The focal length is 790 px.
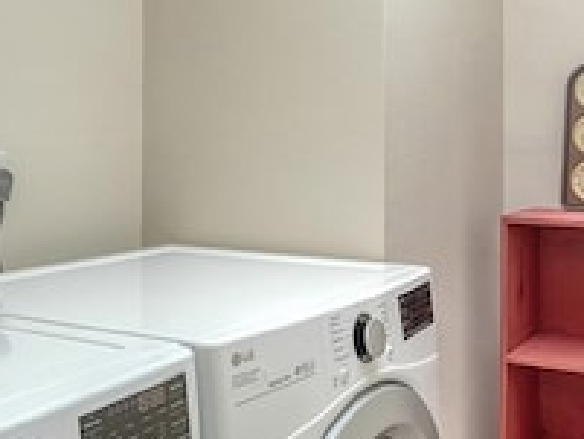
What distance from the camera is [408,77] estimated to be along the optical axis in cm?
163

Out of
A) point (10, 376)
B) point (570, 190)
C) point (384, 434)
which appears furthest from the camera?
point (570, 190)

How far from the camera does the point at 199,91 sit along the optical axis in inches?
71.0

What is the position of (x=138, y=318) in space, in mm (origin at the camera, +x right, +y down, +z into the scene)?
(-196, 127, 1111)

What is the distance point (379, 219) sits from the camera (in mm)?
1576

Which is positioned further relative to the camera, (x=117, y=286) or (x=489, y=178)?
(x=489, y=178)

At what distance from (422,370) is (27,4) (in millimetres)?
1050

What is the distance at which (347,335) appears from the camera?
1155 millimetres

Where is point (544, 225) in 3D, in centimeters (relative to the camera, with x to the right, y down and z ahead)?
(65, 1, 196)

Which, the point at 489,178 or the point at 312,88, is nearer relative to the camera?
the point at 312,88

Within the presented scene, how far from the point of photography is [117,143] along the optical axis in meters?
1.85

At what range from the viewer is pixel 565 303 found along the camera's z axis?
2090 mm

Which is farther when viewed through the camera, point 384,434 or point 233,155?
point 233,155

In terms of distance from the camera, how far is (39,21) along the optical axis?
65.2 inches

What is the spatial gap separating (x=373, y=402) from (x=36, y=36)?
101 cm

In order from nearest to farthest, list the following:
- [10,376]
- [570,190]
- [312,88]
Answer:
[10,376] < [312,88] < [570,190]

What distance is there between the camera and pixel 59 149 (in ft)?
5.67

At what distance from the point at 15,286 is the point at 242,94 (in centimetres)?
61

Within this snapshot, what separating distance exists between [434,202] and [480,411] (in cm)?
61

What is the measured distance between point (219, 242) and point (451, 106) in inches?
24.4

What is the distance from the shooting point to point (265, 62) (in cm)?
170

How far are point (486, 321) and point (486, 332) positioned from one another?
3cm

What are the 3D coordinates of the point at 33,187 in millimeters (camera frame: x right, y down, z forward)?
(-507, -72, 1684)
